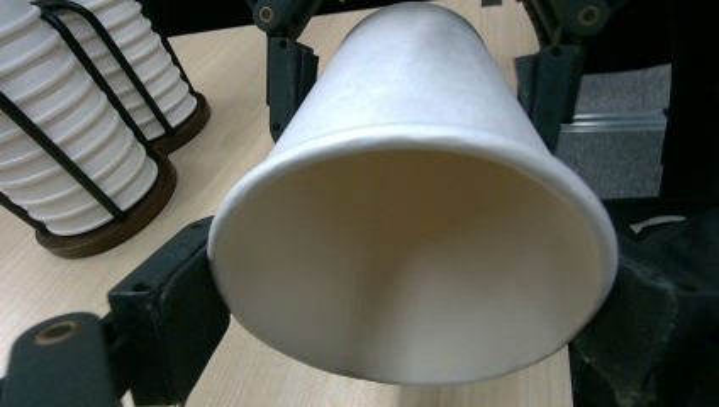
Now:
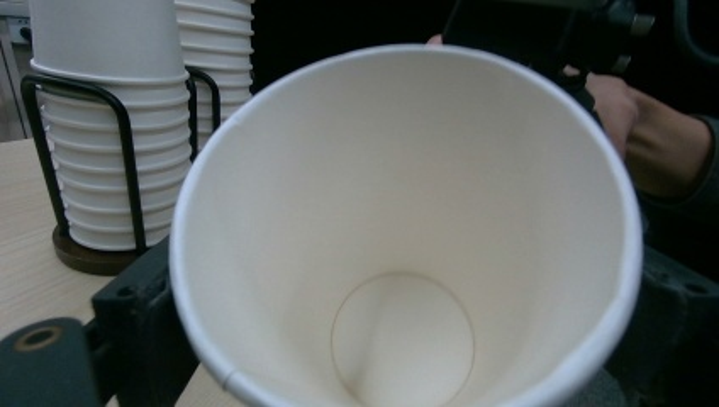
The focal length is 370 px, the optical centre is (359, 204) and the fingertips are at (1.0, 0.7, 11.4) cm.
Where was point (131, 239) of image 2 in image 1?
[104, 211]
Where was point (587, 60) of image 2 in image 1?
out of view
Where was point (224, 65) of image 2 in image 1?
out of view
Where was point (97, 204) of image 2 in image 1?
[47, 193]
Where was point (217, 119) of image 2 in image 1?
[116, 50]
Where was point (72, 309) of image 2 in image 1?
[87, 293]
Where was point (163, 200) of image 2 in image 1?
[108, 161]
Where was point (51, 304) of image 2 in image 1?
[70, 295]
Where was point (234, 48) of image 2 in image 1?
out of view
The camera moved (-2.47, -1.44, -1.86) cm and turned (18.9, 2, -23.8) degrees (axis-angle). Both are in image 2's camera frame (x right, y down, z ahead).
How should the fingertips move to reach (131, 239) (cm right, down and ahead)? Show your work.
In image 1: (104, 211)
Lens distortion: small
With the camera's turn undone = (104, 211) rotated by (-18.9, -2, 23.8) degrees = (75, 222)
Disparity in x = 75 - 131 = -56 px
Pixels from centre = 75 - 359 = -284 px
Depth = (focal length * move right - pixels from centre * move ahead) / disparity = (370 * (-2.47) - (-284) * (-1.86)) / (-56) = (-913.9 - 528.24) / (-56) = -1442.14 / (-56) = 25.8 cm
Right of the camera: about -16.1 cm
Down from the camera: about 2.5 cm
From the fingertips = (right, down, depth) - fingertips = (-16.1, 2.5, 25.8) - (1.0, 0.7, 11.4) = (-17.1, 1.8, 14.4) cm
Is that point where the fingertips would close? no
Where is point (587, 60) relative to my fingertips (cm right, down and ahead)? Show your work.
In image 1: out of view, so can't triangulate
Estimated depth: about 13.4 cm
Right of the camera: about 8.4 cm
Down from the camera: about -5.3 cm
From the fingertips = (right, down, depth) - fingertips = (8.4, -5.3, 13.4) - (1.0, 0.7, 11.4) = (7.4, -6.0, 2.0) cm
Is that point where the fingertips would close? no
